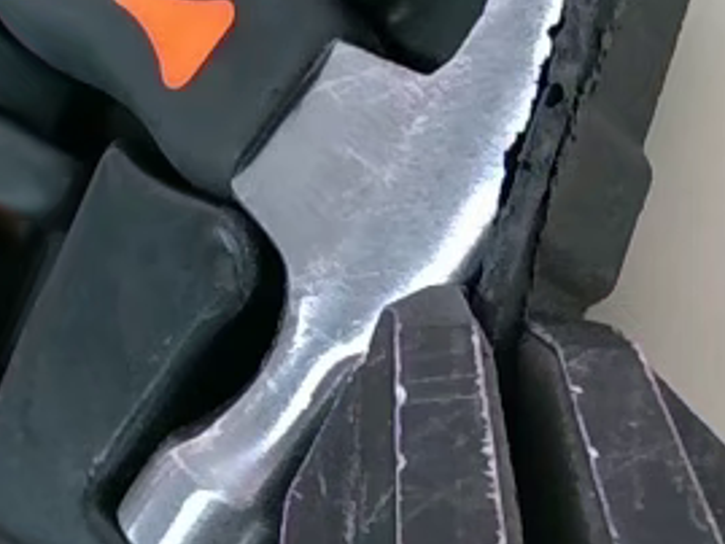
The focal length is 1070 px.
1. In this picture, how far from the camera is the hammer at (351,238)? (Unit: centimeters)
about 12 cm
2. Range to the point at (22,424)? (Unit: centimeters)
about 14 cm
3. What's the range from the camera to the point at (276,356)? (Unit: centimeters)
about 12 cm
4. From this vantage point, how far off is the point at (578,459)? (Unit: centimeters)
about 7 cm
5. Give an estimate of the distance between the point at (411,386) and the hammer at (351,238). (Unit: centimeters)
about 5 cm
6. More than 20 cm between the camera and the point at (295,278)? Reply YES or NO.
NO
